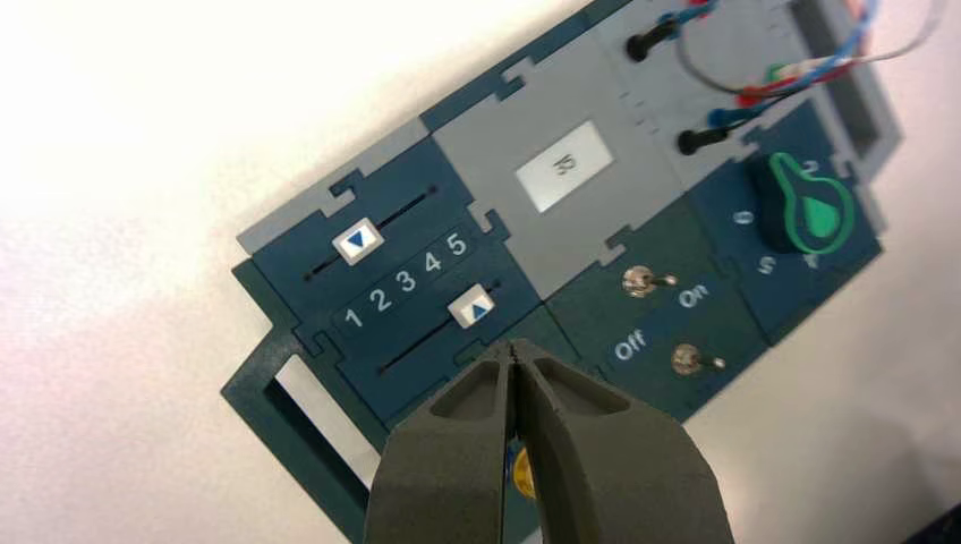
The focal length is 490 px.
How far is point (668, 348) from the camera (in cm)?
27.4
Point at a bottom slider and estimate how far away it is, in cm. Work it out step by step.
Position in the image: (472, 306)
Endpoints: (455, 319), (487, 294)
Size in the image = sqrt((487 - 455)**2 + (319 - 294)**2) = 41 px
Real size ~ 2.0 cm
Depth = focal length * real size / size in the image = 490 * 2.0 / 41 = 23.9 cm
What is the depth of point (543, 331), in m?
0.26
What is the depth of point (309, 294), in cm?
22.6
